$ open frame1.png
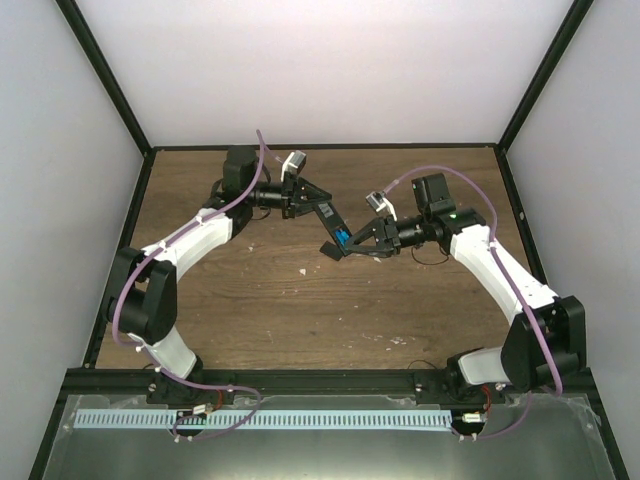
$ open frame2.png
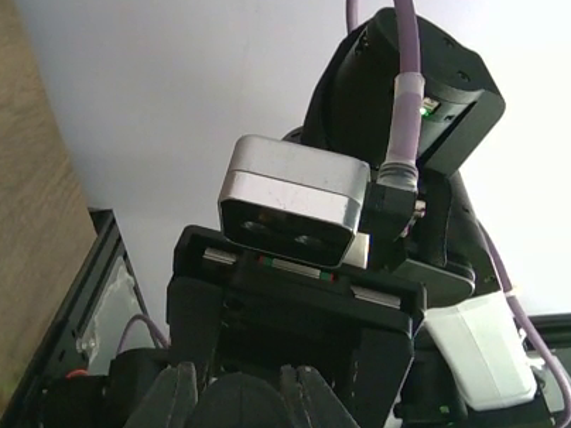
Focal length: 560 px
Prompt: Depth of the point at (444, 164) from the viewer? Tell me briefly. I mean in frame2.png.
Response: About 27.5 cm.

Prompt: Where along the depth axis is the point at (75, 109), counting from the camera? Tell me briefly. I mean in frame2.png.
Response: Around 68.9 cm.

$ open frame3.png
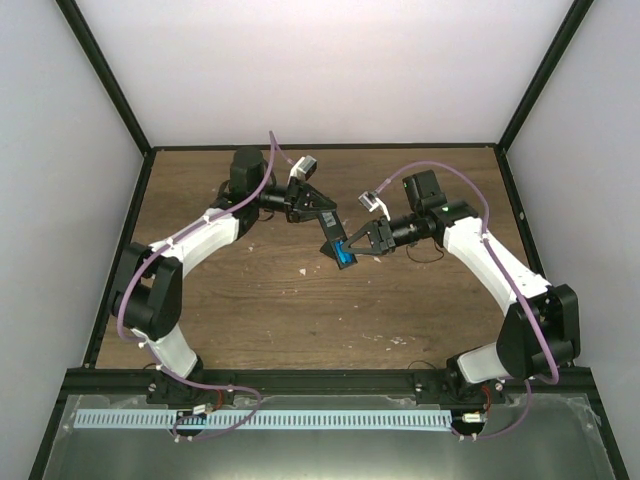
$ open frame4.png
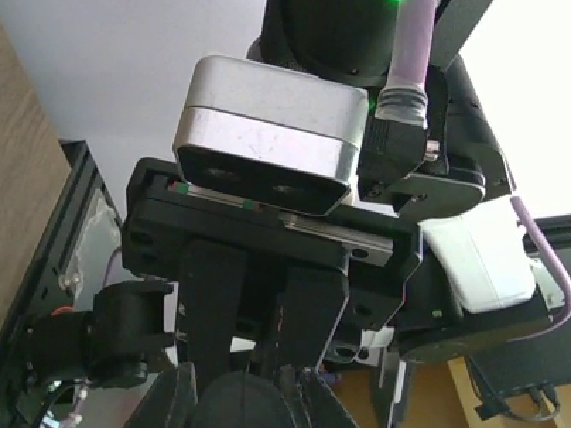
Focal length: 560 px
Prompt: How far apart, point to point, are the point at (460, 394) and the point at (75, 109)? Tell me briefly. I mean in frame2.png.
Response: 54.6 cm

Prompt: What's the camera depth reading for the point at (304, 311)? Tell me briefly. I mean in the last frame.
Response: 17.0 cm or so.

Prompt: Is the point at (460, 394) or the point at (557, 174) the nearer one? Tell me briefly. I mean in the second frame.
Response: Looks like the point at (460, 394).

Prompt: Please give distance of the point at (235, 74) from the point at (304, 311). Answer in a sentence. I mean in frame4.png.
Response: It's about 7.8 cm.

